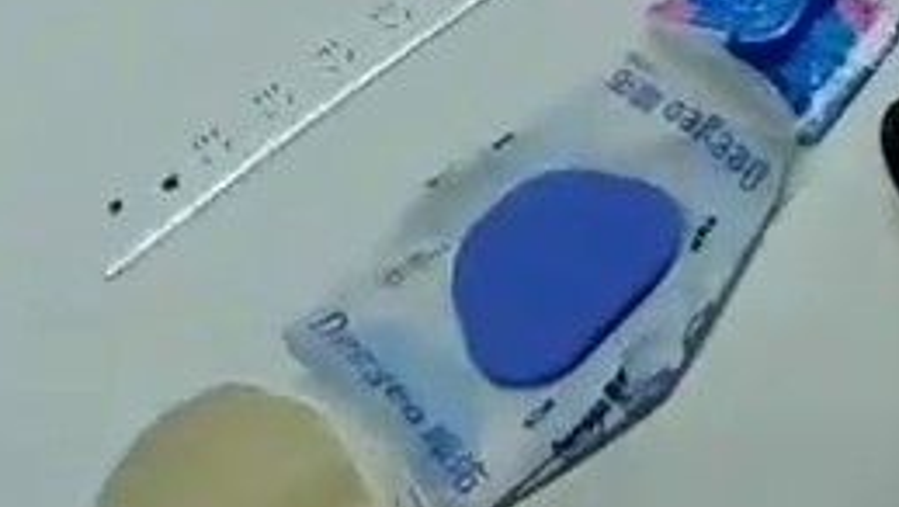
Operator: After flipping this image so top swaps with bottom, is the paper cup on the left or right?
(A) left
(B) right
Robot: A
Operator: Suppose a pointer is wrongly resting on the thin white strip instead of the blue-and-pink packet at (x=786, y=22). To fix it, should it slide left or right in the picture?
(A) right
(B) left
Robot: A
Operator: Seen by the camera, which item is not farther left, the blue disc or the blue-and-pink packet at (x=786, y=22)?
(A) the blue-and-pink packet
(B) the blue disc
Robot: A
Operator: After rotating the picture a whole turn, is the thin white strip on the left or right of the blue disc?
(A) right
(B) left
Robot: B
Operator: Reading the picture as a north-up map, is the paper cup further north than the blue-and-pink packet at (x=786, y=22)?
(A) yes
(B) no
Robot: B
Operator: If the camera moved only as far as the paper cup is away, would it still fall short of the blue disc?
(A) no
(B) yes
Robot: B
